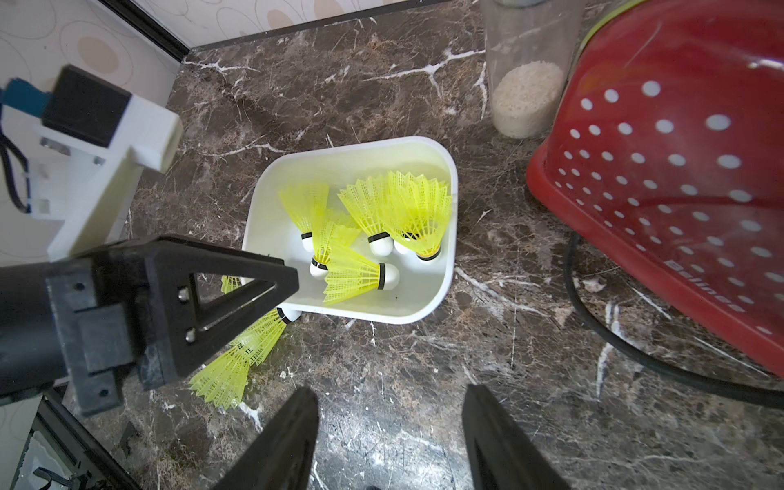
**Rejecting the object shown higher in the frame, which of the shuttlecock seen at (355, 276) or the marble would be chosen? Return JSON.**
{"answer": "the shuttlecock"}

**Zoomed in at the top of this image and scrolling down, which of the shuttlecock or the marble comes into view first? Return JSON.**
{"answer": "the marble"}

